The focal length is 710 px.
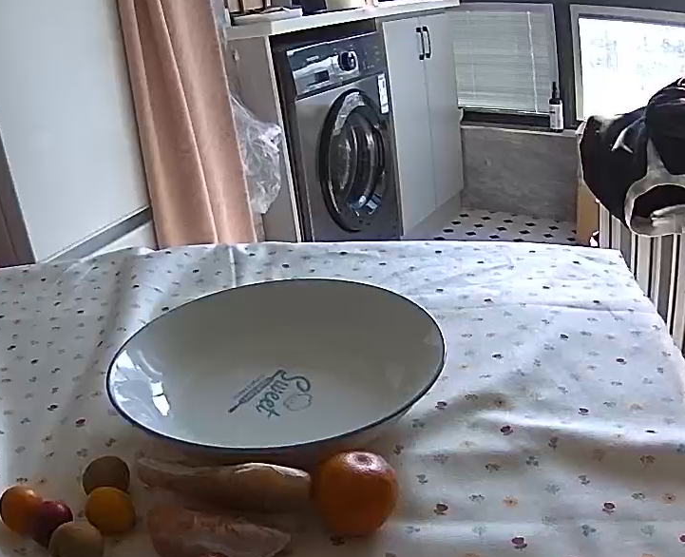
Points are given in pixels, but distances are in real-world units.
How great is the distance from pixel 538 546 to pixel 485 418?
107 mm

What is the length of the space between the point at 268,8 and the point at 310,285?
1.645 m

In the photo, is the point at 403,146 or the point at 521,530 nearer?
the point at 521,530

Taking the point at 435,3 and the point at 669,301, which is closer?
the point at 669,301

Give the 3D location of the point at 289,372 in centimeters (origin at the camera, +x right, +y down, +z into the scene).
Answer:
(-3.6, 6.3, 47.2)

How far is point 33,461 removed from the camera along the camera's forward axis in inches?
15.98

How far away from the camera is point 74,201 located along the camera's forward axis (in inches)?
50.54

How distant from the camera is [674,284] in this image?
1320mm

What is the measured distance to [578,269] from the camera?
0.616 meters

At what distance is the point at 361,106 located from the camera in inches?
86.68

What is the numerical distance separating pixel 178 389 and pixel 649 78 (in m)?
2.771

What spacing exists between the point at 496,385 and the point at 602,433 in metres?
0.083

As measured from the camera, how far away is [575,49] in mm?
2739

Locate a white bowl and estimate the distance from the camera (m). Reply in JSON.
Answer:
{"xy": [184, 366], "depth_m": 0.472}

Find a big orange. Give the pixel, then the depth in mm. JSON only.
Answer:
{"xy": [356, 492], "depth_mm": 321}

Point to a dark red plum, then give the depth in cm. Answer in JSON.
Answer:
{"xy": [50, 521], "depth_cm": 32.9}

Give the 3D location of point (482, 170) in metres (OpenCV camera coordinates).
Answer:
(0.612, -0.477, 3.031)

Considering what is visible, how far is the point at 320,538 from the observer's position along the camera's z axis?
33.4 centimetres

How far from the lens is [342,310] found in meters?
0.503
